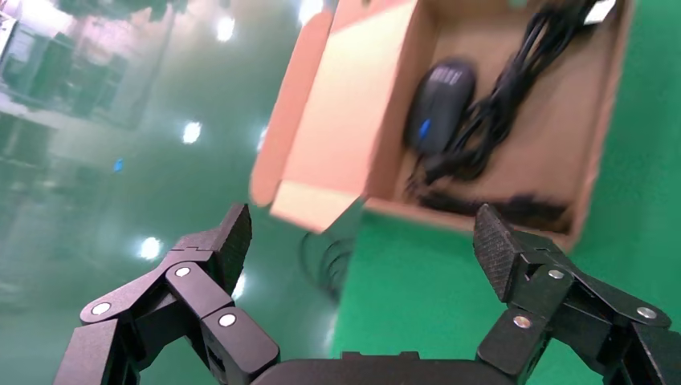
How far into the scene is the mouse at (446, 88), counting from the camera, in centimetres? Looks like 33.9 cm.
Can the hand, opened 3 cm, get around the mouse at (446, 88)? No
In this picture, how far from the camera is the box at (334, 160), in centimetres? About 39.6 cm.
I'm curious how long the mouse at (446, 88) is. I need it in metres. I'd say 0.104 m.
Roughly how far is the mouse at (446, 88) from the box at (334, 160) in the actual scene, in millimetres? My estimate is 139 mm.
